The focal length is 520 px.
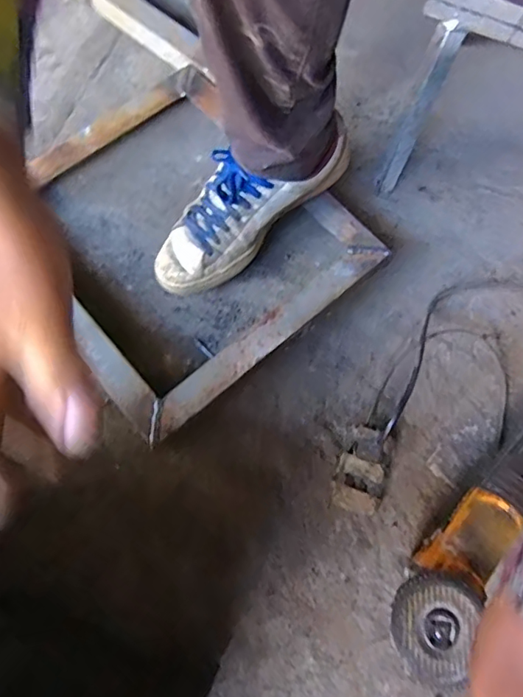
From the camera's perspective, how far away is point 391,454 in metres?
0.592

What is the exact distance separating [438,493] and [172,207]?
49.6 cm

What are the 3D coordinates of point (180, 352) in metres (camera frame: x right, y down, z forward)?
(-0.098, 0.005, 0.628)

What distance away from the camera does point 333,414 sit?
60.7cm

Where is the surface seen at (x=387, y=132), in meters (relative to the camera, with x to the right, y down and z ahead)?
(0.179, -0.308, 0.739)

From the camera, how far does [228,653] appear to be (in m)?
0.528

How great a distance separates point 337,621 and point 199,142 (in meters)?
0.635

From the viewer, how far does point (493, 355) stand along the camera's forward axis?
64.1cm

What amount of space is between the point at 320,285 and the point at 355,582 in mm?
332

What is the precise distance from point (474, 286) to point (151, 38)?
600 millimetres

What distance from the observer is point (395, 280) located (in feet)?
2.202

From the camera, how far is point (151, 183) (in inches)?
28.17

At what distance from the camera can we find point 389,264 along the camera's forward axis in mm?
676

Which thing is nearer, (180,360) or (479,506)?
(479,506)

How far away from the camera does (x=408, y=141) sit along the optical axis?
66.4 cm

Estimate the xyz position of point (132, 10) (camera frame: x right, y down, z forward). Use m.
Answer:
(-0.197, -0.518, 0.795)

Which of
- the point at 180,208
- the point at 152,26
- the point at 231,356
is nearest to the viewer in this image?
the point at 231,356

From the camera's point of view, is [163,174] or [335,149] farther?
[163,174]

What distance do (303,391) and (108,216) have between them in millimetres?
349

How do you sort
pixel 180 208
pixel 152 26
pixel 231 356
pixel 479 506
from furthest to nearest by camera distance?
pixel 152 26 → pixel 180 208 → pixel 231 356 → pixel 479 506

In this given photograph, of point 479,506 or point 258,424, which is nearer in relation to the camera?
point 479,506

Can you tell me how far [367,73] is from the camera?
2.509ft

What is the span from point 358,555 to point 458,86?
25.22 inches
